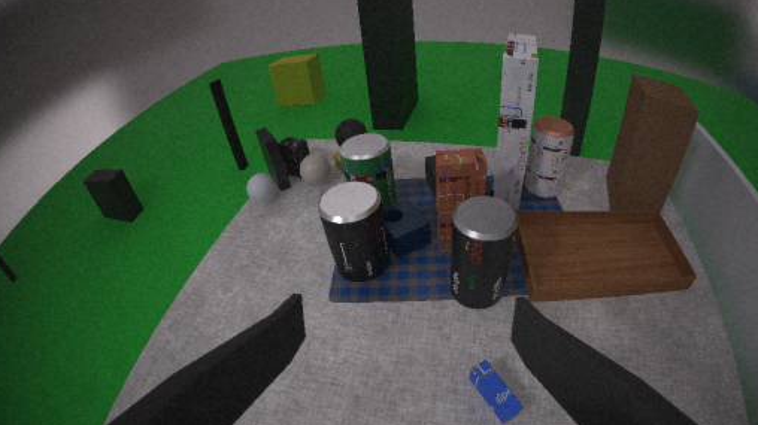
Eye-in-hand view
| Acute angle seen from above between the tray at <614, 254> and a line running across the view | 7° |
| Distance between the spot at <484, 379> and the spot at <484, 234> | 5.4 in |
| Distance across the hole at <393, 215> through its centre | 1.1 in |
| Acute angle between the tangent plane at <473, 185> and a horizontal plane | 90° |
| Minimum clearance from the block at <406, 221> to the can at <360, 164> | 1.1 in |
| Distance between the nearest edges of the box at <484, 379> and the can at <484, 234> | 3.0 in |
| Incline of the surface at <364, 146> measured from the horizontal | 1° |
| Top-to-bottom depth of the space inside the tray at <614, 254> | 1.0 in |
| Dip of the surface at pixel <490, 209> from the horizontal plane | 0° |
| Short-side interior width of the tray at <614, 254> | 5.3 in |
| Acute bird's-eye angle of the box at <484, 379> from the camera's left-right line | 65° |
